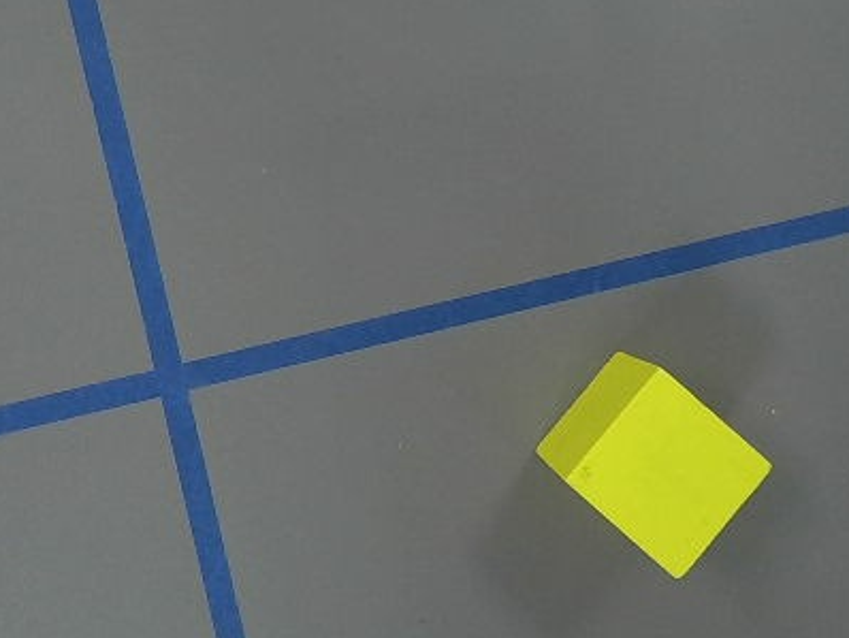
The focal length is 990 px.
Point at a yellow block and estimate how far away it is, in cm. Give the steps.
Pixel: (638, 444)
Opposite edges: (581, 396), (725, 522)
Span in the image = √((725 - 581)² + (522 - 396)²) = 191 px
Real span ≈ 6.4 cm
Depth = focal length × real span / span in the image = 990 × 6.4 / 191 = 33.2 cm
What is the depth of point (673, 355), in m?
0.372
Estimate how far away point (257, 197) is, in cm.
35.9
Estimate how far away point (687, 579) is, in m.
0.374
